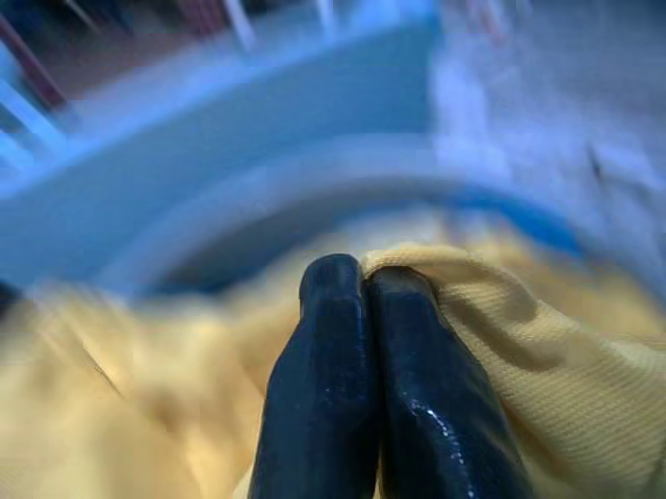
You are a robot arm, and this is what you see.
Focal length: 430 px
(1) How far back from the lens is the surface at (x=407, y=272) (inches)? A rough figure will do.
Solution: About 3 in from the camera.
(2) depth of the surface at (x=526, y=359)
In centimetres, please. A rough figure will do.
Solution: About 8 cm.
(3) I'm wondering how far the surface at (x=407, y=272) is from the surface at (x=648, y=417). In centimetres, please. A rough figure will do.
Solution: Looks like 5 cm.
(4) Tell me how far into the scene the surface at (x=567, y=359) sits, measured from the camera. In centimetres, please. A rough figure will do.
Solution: About 8 cm.
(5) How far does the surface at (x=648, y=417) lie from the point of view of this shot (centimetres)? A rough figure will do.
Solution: Estimated at 7 cm.
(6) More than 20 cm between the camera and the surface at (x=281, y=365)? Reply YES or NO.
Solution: NO.
